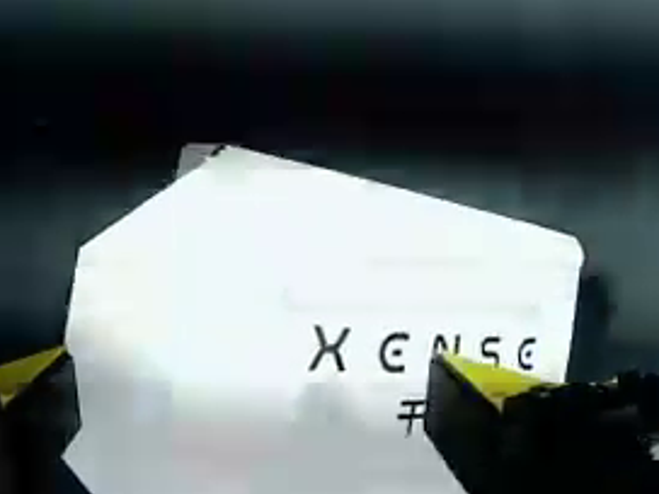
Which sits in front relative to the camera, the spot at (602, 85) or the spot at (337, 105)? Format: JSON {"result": "spot at (337, 105)"}
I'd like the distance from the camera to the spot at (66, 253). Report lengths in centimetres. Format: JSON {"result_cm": 17.4}
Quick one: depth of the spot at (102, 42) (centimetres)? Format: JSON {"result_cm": 16.2}
